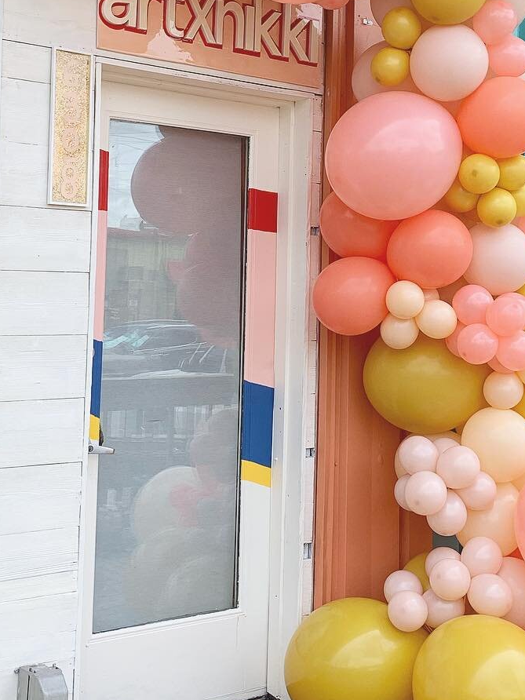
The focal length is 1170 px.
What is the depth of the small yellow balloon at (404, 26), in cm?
350.2
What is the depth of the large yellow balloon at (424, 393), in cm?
352.5
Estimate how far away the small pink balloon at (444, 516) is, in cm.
344.5
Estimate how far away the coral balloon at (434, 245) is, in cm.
339.6
